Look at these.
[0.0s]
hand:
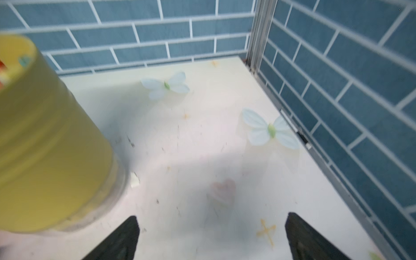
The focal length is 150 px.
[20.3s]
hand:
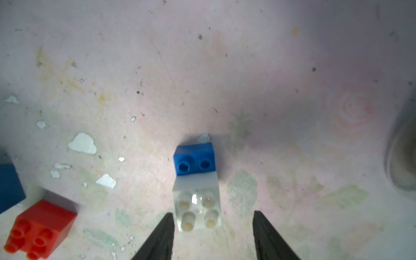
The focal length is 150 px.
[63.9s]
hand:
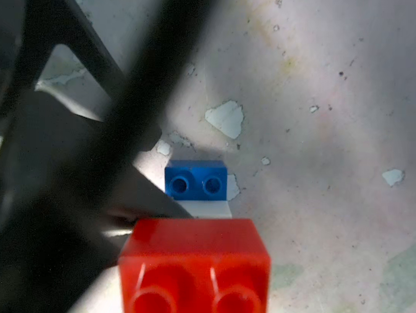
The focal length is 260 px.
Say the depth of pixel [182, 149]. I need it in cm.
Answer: 14.7
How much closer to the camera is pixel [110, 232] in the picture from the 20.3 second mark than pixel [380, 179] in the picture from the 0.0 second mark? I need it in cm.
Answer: 6.6
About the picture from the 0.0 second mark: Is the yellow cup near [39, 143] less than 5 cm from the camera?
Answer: Nope
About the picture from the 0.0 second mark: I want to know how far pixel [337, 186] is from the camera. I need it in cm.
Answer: 27.0
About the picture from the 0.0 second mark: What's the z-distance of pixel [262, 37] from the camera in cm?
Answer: 40.2
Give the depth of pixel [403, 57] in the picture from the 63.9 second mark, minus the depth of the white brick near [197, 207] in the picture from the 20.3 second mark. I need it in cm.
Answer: 4.7
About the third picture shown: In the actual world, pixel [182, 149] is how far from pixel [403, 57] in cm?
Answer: 12.5
